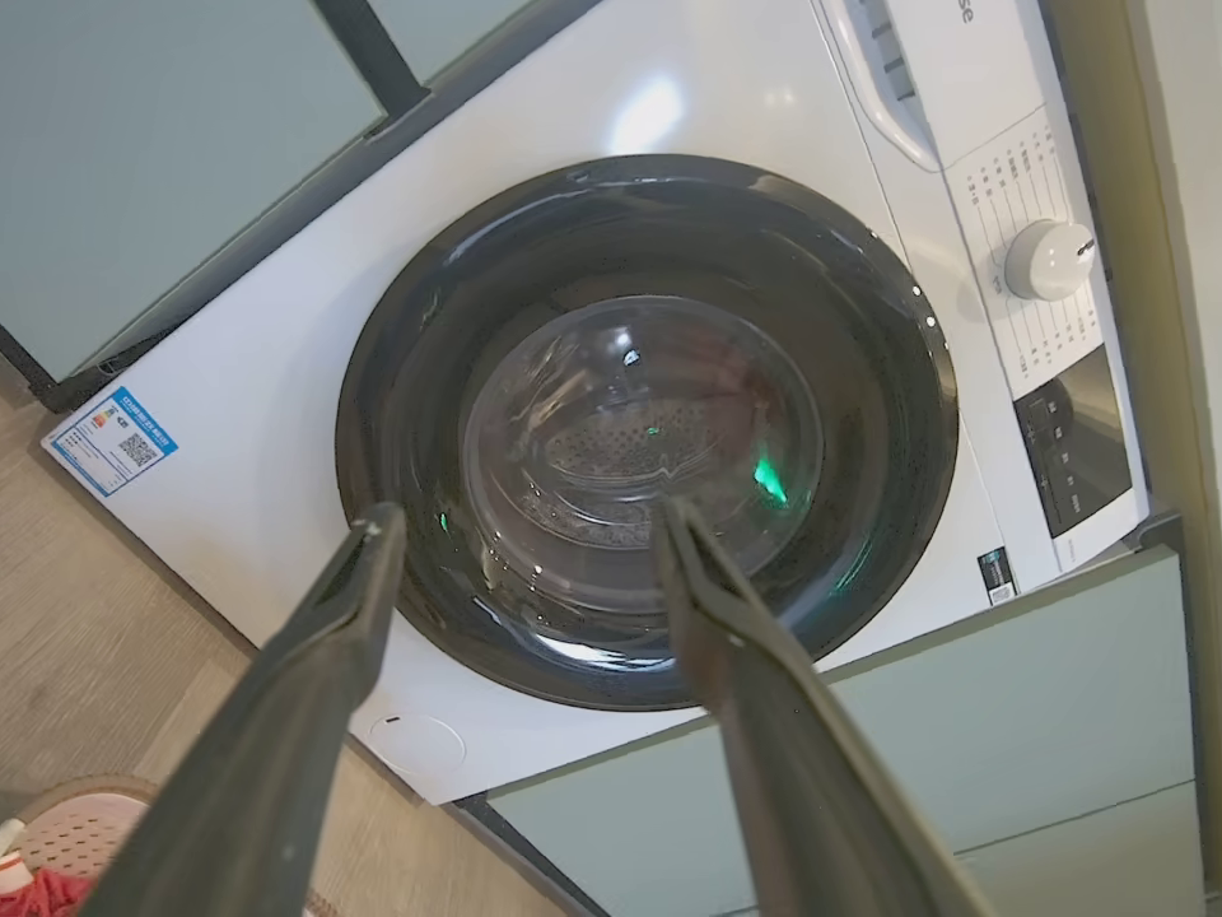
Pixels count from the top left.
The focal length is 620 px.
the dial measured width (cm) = 6.1
